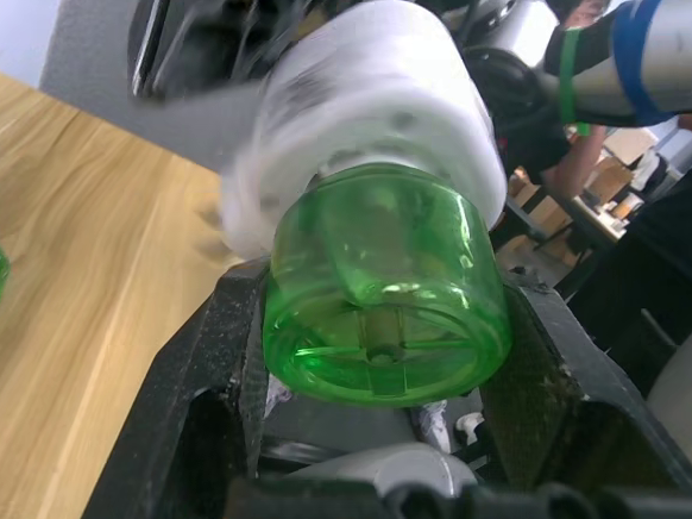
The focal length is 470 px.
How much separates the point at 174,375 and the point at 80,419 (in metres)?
0.252

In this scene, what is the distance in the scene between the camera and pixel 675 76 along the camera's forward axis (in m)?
0.240

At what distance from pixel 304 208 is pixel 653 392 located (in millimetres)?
263

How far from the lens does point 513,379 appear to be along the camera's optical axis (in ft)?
0.254

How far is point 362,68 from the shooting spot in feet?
0.302

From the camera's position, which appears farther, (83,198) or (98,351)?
(83,198)

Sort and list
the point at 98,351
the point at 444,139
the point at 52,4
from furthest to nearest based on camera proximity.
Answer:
the point at 52,4 > the point at 98,351 > the point at 444,139

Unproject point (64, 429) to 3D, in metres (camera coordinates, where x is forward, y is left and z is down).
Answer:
(0.257, 0.156, 0.094)

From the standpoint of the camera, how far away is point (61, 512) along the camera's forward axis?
0.224 metres

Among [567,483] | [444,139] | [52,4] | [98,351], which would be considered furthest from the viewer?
[52,4]

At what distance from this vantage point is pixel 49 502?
0.225 meters

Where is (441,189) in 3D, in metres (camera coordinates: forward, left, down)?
(0.085, -0.017, -0.013)

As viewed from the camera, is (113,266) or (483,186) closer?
(483,186)

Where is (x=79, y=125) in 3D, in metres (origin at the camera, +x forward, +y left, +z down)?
(0.500, 0.292, -0.146)

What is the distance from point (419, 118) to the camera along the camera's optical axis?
0.087 m

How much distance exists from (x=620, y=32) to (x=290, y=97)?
24.3cm

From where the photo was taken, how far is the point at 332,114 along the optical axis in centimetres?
8.8

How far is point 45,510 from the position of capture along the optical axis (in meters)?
0.222

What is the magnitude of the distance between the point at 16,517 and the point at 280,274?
226 mm

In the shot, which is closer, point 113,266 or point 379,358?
point 379,358

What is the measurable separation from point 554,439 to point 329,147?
6.3 centimetres

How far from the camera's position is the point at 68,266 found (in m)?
0.352

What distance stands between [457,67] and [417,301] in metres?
0.060
